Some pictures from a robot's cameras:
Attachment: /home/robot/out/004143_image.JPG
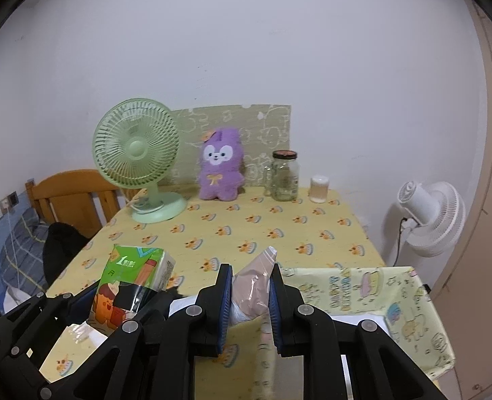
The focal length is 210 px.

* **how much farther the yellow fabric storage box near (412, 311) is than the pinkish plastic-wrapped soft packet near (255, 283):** 2.5 in.
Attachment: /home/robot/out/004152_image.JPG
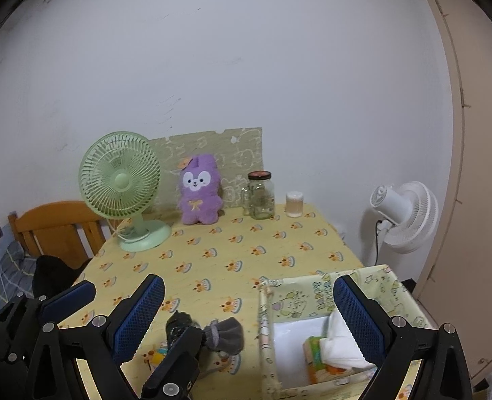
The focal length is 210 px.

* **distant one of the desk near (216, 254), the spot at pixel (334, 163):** The spot at pixel (334, 163).
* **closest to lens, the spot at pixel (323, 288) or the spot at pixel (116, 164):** The spot at pixel (323, 288).
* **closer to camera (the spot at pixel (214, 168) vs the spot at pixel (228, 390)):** The spot at pixel (228, 390).
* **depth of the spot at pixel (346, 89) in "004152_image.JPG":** 24.8 in.
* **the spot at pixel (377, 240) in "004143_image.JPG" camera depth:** 30.6 in.
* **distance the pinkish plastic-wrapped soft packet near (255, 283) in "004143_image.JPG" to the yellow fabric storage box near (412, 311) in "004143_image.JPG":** 8.9 in.
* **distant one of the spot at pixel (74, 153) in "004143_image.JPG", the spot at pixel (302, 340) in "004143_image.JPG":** The spot at pixel (74, 153) in "004143_image.JPG".
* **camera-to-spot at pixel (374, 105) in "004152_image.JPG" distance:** 25.6 in.
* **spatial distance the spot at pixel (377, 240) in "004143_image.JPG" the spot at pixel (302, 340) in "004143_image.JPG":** 36.0 in.
